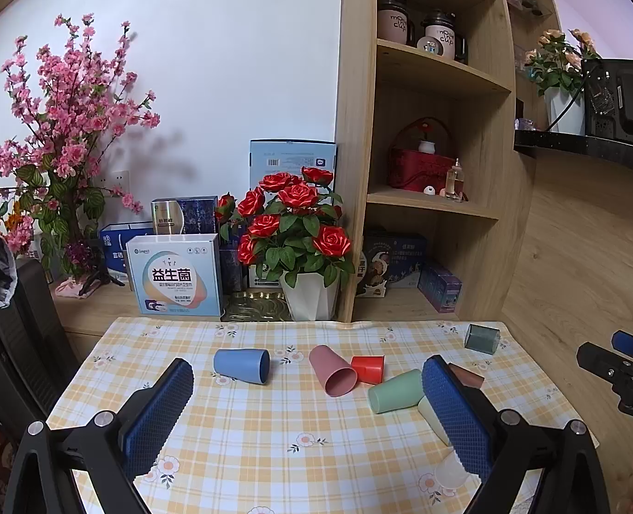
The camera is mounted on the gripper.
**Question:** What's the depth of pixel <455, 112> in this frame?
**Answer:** Maybe 0.859 m.

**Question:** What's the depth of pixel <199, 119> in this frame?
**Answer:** Maybe 0.859 m.

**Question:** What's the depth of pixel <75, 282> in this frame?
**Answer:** Maybe 0.856 m.

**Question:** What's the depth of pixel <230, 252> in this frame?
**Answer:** Maybe 0.883 m.

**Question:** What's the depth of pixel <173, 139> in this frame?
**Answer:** Maybe 0.870 m.

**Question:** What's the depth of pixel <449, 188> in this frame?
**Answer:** Maybe 0.750 m.

